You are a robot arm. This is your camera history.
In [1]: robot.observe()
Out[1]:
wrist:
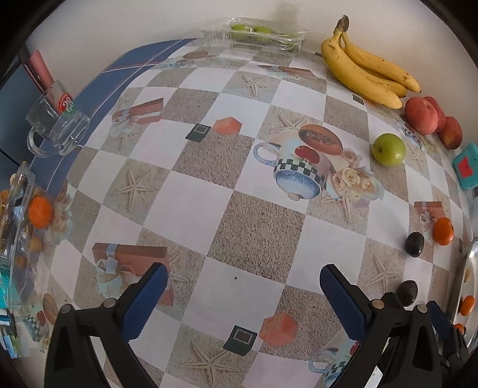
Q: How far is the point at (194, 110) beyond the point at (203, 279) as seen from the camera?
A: 5.7 cm
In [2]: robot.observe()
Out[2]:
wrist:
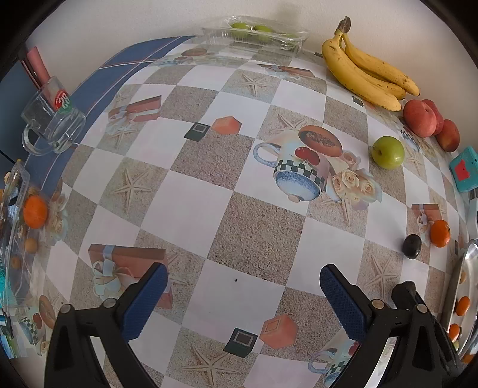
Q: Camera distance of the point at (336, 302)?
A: 8.2 cm
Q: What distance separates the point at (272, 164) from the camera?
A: 16.6 cm
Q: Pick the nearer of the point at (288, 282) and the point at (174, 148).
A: The point at (288, 282)
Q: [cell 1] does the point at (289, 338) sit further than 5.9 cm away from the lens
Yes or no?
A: Yes
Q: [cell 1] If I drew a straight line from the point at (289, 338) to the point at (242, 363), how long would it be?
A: 4.5 cm
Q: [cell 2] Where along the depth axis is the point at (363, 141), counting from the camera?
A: 18.1 cm
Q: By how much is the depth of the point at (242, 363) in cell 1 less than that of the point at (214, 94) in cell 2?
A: 8.3 cm
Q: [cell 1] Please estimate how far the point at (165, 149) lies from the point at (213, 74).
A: 14.8 cm
